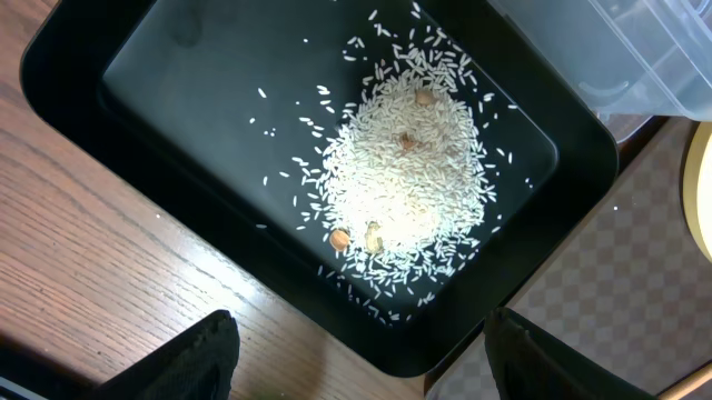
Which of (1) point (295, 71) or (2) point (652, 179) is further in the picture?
(2) point (652, 179)

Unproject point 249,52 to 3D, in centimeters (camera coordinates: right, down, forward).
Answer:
(-6.4, -8.7, 21.1)

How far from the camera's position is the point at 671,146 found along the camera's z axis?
0.24m

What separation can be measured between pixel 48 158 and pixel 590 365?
28.3 cm

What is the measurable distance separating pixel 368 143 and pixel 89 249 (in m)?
0.19

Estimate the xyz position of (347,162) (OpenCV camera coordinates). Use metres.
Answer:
(-0.007, -0.024, 0.226)

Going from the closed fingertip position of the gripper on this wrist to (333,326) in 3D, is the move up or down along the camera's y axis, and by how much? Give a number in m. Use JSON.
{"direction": "down", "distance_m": 0.041}

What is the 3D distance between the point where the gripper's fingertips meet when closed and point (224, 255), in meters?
0.12

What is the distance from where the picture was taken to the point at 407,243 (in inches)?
9.44

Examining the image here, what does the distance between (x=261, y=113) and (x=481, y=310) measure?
17.9cm

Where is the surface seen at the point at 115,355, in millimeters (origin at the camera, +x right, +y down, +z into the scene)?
(-170, 107, 249)

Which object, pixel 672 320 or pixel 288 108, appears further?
pixel 672 320

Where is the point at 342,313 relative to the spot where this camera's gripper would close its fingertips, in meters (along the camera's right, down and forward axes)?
(-0.010, 0.040, 0.139)

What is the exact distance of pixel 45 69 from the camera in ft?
0.59

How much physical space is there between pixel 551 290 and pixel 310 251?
0.562ft

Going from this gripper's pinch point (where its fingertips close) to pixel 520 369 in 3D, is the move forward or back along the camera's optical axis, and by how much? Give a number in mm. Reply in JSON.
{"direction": "back", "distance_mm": 17}

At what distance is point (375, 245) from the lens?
0.24 m

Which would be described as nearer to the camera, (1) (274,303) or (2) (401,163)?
(2) (401,163)

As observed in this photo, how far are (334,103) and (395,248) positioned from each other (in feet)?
0.33

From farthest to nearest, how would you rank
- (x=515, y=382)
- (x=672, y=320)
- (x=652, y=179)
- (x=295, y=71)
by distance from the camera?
(x=672, y=320) > (x=652, y=179) > (x=295, y=71) > (x=515, y=382)

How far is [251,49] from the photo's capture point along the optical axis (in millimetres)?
210

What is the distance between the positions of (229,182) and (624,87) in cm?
22.5

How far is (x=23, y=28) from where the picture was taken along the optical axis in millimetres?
202

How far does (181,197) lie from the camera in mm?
210

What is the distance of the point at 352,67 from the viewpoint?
215 millimetres

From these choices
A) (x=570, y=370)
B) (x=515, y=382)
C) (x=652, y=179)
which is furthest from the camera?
(x=652, y=179)

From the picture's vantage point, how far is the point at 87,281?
23.7cm
